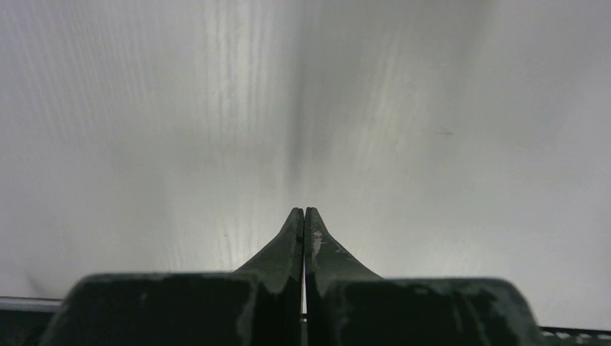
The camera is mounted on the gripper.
further back: the spot at pixel (587, 285) or the spot at pixel (416, 177)	The spot at pixel (587, 285).
the spot at pixel (556, 159) depth from viewpoint	167 millimetres.
point-to-point distance the spot at pixel (289, 238)–the spot at pixel (519, 105)	133 millimetres.
deeper object, the spot at pixel (289, 238) vs the spot at pixel (519, 105)	The spot at pixel (519, 105).
viewer distance to the spot at pixel (38, 14)	136 millimetres.
range to the spot at pixel (280, 91)	151 millimetres.
